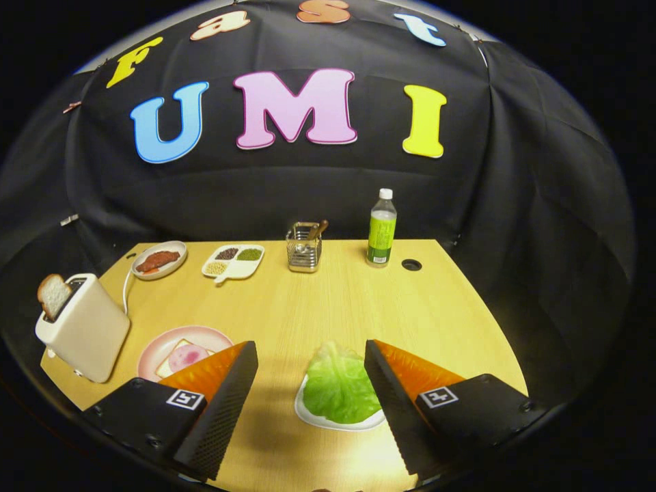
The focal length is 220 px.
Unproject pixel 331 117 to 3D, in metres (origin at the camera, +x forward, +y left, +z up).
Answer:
(0.552, -0.017, 0.427)

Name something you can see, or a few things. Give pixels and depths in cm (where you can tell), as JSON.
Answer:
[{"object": "bread slice", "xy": [169, 365], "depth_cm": 24.3}, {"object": "table", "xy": [316, 301], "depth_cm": 45.4}, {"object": "metal utensil holder", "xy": [304, 247], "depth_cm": 52.5}, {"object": "cream toaster", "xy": [85, 326]}, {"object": "green-labelled bottle", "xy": [380, 229], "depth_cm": 50.5}, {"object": "small white tray", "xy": [309, 414], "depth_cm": 20.8}]

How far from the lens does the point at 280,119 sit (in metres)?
0.544

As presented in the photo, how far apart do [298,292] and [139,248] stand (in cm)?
75.9

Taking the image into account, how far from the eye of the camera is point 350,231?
773 millimetres

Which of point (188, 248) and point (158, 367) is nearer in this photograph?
point (158, 367)

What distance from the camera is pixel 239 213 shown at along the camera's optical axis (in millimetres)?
708

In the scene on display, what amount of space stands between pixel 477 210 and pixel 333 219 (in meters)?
0.594

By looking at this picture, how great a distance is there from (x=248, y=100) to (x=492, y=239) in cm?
100.3

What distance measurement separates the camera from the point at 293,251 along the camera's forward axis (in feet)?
1.760

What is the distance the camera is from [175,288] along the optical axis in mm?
473

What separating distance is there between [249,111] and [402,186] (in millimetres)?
553

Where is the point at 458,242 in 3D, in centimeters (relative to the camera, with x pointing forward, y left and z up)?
(87.7, -58.2, 2.2)

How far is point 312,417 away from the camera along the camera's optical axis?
0.202 metres

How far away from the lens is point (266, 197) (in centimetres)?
68.4

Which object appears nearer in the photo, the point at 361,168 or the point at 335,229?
the point at 361,168

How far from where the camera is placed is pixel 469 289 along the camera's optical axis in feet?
1.493

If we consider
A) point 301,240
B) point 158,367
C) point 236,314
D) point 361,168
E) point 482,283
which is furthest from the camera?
point 482,283
